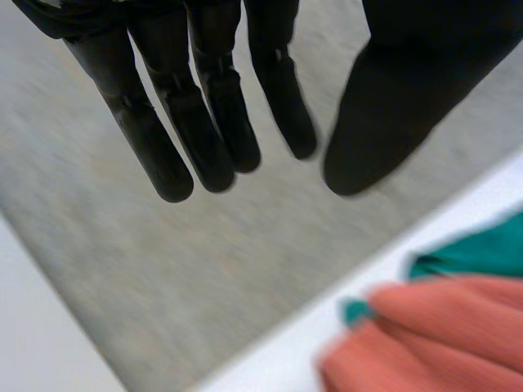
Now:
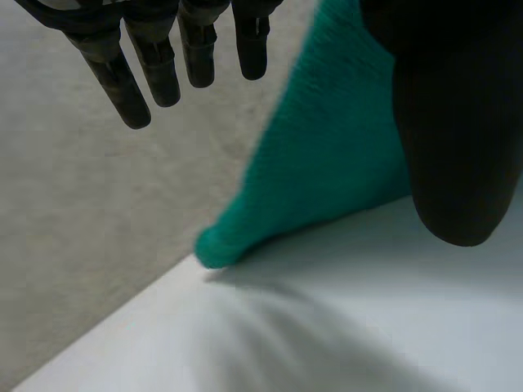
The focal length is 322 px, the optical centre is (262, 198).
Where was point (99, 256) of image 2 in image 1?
[250, 266]
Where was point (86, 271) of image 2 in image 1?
[240, 278]
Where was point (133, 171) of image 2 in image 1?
[278, 195]
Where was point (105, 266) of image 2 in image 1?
[254, 275]
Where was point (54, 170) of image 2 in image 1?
[219, 194]
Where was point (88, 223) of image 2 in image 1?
[243, 238]
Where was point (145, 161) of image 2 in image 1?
[287, 186]
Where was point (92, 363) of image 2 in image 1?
[261, 357]
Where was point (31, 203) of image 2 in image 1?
[203, 221]
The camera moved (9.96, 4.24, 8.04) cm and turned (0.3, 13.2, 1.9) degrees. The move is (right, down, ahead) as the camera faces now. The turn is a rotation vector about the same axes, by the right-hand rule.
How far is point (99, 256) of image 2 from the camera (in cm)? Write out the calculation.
Match in image 1: (250, 266)
Lens distortion: small
With the camera's turn undone = (250, 266) rotated by (-0.3, -13.2, -1.9) degrees = (176, 272)
Parallax in x = 176 - 99 = 77 px
Pixels from centre = 176 - 262 = -86 px
Depth = (focal length * move right - pixels from centre * move ahead) / parallax = (322 * 9.96 - (-86) * 8.04) / 77 = (3207.12 - (-691.44)) / 77 = 3898.56 / 77 = 50.6 cm
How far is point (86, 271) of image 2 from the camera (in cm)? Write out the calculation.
Match in image 1: (240, 278)
Lens distortion: small
With the camera's turn undone = (240, 278) rotated by (-0.3, -13.2, -1.9) degrees = (166, 285)
Parallax in x = 166 - 86 = 80 px
Pixels from centre = 166 - 262 = -96 px
Depth = (focal length * move right - pixels from centre * move ahead) / parallax = (322 * 9.96 - (-96) * 8.04) / 80 = (3207.12 - (-771.84)) / 80 = 3978.96 / 80 = 49.7 cm
